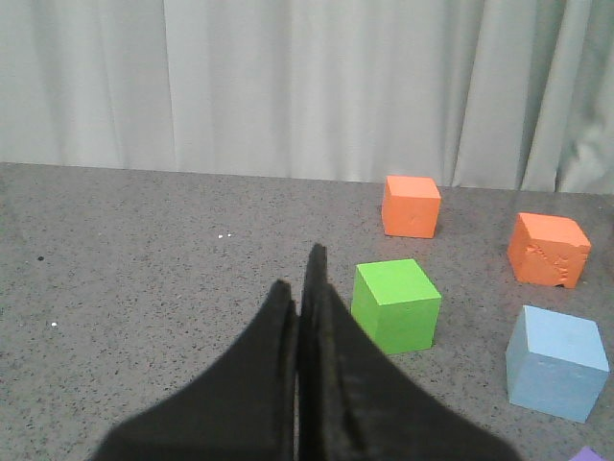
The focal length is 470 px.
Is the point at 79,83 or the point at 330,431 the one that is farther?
the point at 79,83

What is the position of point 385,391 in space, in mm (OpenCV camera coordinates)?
(12, 27, 71)

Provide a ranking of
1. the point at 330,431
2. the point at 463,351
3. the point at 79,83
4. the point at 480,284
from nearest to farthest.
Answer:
the point at 330,431
the point at 463,351
the point at 480,284
the point at 79,83

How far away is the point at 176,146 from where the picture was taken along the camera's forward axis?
0.741 m

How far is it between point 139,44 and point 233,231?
0.303m

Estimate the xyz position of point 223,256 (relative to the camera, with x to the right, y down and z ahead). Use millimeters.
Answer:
(-102, 57, 563)

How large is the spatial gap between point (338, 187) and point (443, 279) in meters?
0.248

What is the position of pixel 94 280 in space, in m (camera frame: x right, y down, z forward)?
(-0.231, 0.078, 0.514)

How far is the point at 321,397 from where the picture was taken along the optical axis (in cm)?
7.9

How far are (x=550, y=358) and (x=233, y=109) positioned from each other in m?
0.528

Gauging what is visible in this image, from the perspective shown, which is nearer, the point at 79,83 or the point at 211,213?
the point at 211,213

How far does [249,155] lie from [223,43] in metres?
0.170

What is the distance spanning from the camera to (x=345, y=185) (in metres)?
0.744

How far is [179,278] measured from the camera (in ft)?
1.723

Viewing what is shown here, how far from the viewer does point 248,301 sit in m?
0.495

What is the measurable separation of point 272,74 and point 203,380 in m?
0.653

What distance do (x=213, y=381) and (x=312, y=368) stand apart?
2.8 cm

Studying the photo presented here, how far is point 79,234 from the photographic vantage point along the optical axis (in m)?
0.591

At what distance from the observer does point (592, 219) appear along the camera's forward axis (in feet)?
2.240

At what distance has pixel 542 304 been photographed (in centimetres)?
51.1

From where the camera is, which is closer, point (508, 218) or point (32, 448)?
point (32, 448)

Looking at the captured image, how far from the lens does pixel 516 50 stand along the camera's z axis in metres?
0.645

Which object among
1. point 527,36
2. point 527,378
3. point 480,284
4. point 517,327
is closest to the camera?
point 527,378
